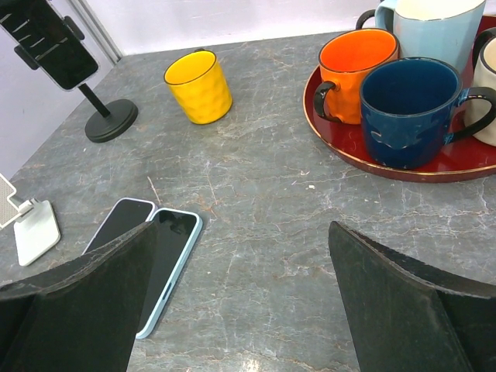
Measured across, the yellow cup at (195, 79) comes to 3.1 inches.
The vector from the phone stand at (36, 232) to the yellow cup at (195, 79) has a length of 13.3 inches.
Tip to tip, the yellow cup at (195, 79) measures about 4.6 inches.
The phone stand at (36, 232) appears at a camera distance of 18.3 inches.
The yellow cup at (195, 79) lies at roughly 17.1 inches from the camera.
